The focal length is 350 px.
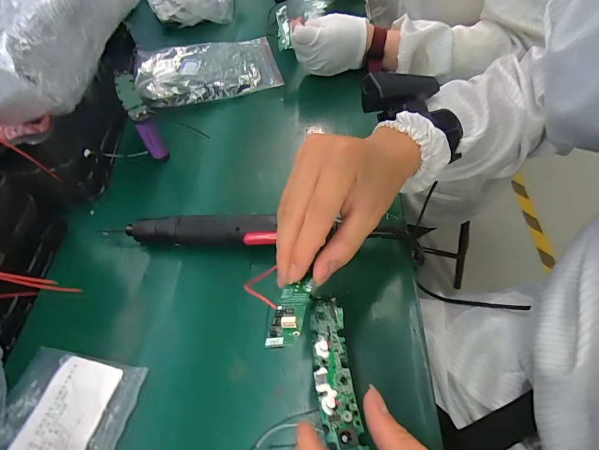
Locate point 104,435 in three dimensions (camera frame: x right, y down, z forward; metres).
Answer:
(-0.158, 0.170, 0.281)

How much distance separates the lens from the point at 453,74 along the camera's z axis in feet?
1.637

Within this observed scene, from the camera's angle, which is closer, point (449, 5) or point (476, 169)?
point (476, 169)

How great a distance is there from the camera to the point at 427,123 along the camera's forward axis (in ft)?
0.951

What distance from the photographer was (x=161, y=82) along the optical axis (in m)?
0.542

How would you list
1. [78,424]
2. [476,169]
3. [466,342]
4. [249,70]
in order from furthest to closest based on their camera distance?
[249,70] > [466,342] > [476,169] > [78,424]

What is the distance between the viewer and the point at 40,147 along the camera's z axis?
15.05 inches

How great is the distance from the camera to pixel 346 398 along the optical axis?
0.706ft

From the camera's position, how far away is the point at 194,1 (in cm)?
63.3

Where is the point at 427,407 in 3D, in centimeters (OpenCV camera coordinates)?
(10.1, 14.4, 27.5)

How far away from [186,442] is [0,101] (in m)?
0.391

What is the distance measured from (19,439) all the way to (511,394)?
44.7cm

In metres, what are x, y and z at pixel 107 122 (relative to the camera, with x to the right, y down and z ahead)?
(-0.271, -0.144, 0.490)

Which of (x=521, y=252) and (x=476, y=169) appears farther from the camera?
(x=521, y=252)

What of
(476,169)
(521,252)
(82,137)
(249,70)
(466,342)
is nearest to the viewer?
(476,169)

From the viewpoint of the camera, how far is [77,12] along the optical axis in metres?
0.426

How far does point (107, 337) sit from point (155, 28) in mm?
644

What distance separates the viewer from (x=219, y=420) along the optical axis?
0.287 metres

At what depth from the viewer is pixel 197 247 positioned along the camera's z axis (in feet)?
1.245

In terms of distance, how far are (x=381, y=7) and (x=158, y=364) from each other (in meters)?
0.916

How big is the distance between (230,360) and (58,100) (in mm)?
338

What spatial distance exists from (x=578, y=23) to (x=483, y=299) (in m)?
0.297
